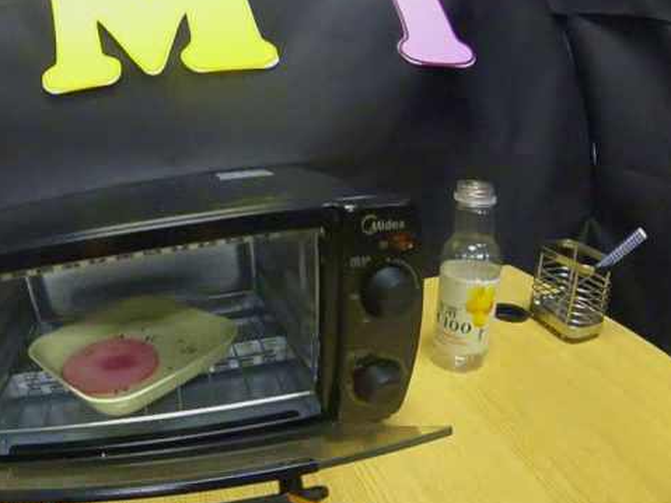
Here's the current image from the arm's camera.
1. What's the camera's distance to the black electric oven @ (175, 320)? A rough figure will do.
35 cm.
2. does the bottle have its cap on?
no, the bottle's cap is off and its neck is open.
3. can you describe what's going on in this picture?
a black midea toaster oven sits on a light wooden table, with a pale dish holding something round and reddish inside. to its right are a clear bottle with a white label and a small metal wire holder. behind it all is a black backdrop with yellow and pink cutout shapes on it.
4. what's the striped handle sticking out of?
the metal wire basket
